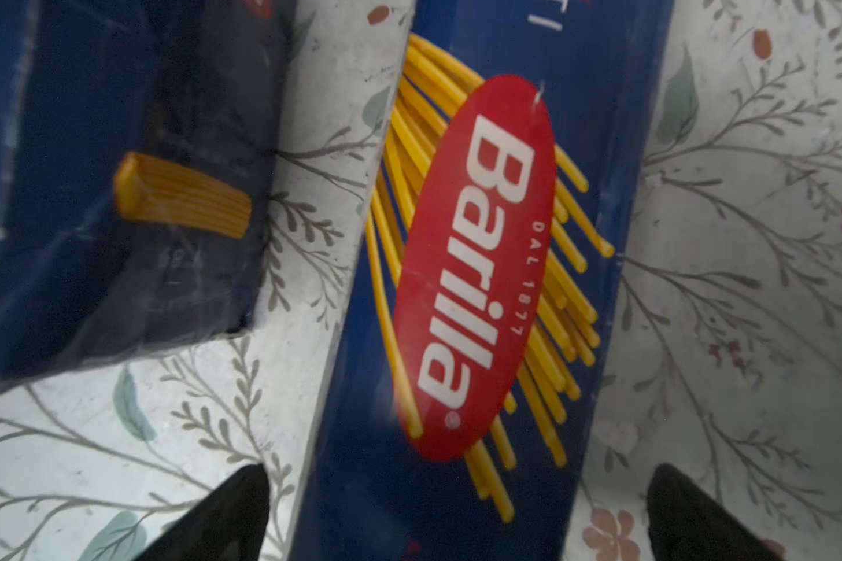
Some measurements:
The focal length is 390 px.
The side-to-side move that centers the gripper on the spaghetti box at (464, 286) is 0.2 centimeters right.
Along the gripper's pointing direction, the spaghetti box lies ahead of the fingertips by 0.9 centimeters.
